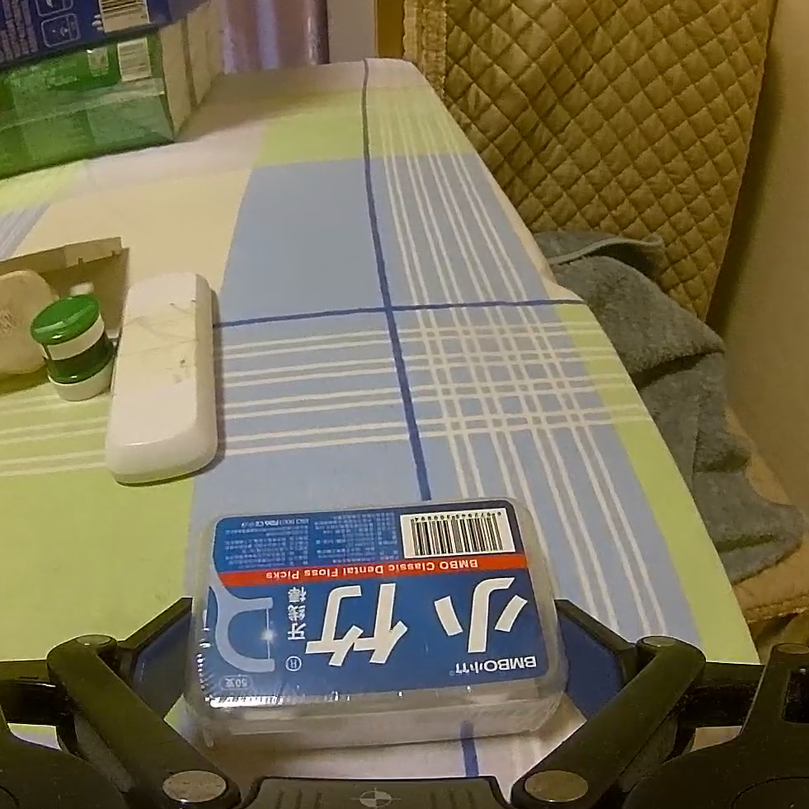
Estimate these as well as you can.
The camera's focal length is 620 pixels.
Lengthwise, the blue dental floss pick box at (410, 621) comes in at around 7.3 cm.
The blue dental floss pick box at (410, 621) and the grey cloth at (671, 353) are 53.3 cm apart.
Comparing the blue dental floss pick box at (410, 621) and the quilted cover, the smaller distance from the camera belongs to the blue dental floss pick box.
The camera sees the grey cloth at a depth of 54.9 cm.
